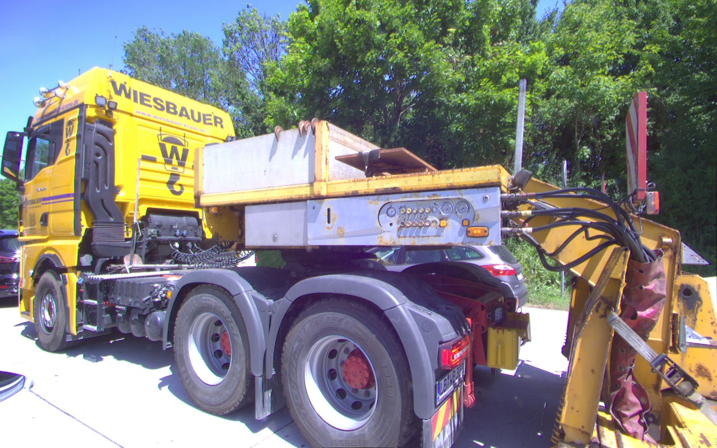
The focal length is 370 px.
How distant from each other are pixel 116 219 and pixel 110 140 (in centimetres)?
98

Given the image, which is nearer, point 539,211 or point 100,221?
point 539,211

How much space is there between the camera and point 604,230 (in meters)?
1.78

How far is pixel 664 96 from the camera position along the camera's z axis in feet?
5.31

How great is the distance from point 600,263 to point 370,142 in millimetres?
1656

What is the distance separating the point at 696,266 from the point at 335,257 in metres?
2.38

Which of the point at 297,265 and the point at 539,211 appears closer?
the point at 539,211

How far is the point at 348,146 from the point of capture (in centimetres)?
266

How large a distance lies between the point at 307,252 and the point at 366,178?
0.84 meters

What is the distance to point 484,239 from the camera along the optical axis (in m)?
2.16

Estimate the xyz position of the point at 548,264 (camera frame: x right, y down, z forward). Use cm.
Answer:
(104, 18, 202)

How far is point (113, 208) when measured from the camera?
4811 mm

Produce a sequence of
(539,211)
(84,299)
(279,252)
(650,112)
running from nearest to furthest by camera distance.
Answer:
(650,112) < (539,211) < (279,252) < (84,299)

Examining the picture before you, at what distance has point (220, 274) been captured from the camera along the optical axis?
13.8 feet

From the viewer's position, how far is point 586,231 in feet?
7.09

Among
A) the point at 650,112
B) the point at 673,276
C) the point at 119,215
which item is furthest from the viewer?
the point at 119,215

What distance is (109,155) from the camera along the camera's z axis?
4.75 meters

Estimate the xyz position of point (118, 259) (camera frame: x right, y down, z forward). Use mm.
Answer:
(-3344, 385, 5099)

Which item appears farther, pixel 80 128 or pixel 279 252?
pixel 80 128

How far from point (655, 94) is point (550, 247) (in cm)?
94

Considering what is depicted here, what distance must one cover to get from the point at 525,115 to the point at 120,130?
5.01 m

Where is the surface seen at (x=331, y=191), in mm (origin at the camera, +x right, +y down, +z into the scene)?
(-201, -269, 2634)

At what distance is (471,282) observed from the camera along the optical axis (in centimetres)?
369
